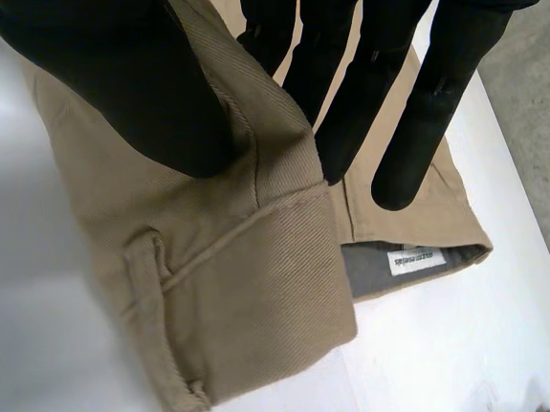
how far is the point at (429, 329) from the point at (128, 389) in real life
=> ~23.1 cm
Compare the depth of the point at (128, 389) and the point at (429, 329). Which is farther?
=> the point at (429, 329)
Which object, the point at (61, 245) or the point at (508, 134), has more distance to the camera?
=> the point at (508, 134)
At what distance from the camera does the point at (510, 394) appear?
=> ~35.3 cm
